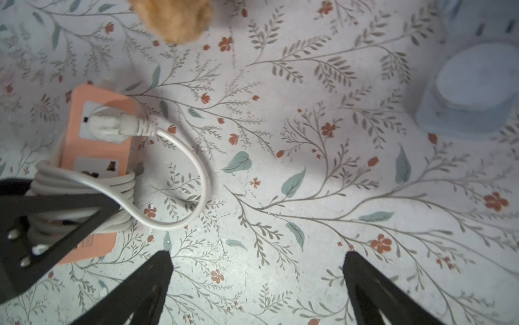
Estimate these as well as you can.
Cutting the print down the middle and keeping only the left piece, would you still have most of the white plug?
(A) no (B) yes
(B)
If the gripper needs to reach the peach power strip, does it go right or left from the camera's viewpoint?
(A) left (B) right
(A)
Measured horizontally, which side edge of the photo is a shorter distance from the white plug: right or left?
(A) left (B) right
(A)
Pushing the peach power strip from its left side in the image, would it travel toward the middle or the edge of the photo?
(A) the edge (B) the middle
(B)
